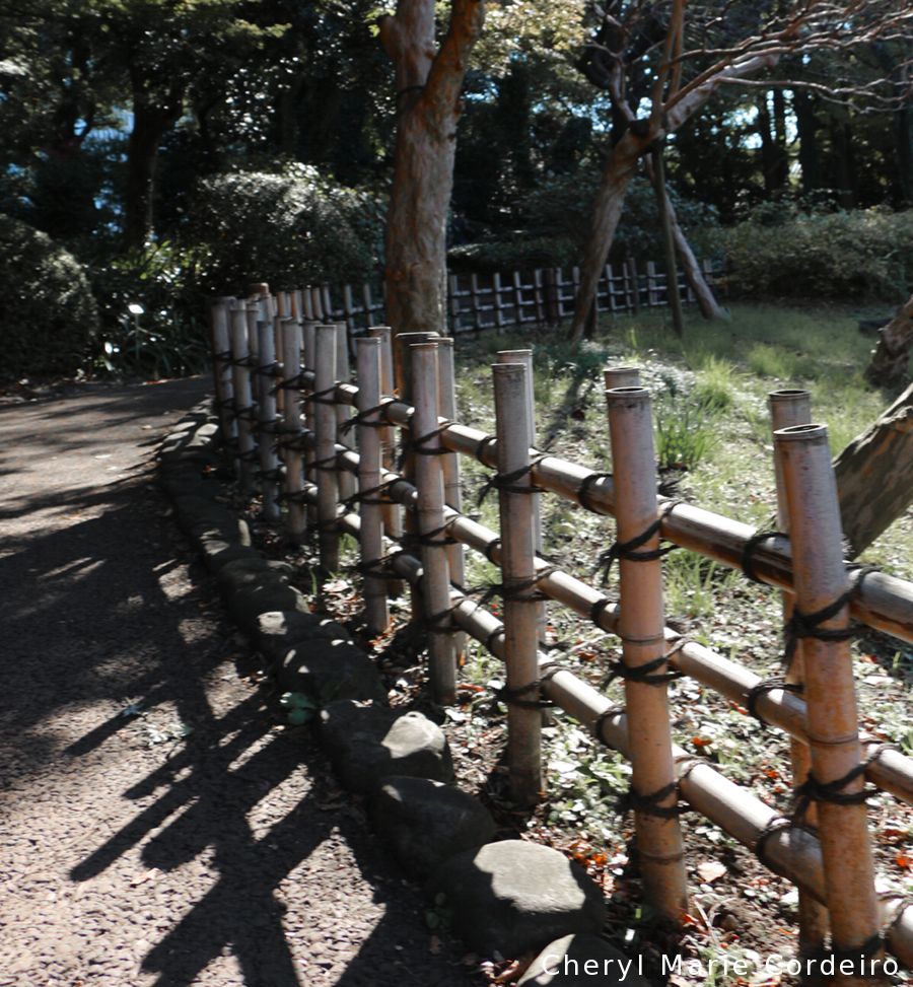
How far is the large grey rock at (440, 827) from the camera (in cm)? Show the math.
Edge pixels: (389, 849), (477, 799)
Real size ≈ 28.7 cm
Size in the image = √((477 - 389)² + (849 - 799)²) = 101 px
Focal length ≈ 1110 px
Distance = focal length · real size / size in the image = 1110 · 28.7 / 101 = 315.4 cm
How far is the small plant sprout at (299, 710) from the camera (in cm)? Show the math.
Edge pixels: (281, 707), (315, 707)
Real size ≈ 12.3 cm
Size in the image = 315 - 281 = 34 px
Distance = focal length · real size / size in the image = 1110 · 12.3 / 34 = 401.6 cm
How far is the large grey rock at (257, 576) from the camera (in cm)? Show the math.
Edge pixels: (216, 575), (288, 577)
Real size ≈ 33.9 cm
Size in the image = √((288 - 216)² + (577 - 575)²) = 72 px
Distance = focal length · real size / size in the image = 1110 · 33.9 / 72 = 522.6 cm
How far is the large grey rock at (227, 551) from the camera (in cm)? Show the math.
Edge pixels: (204, 563), (251, 546)
Real size ≈ 25.4 cm
Size in the image = √((251 - 204)² + (563 - 546)²) = 50 px
Distance = focal length · real size / size in the image = 1110 · 25.4 / 50 = 563.9 cm
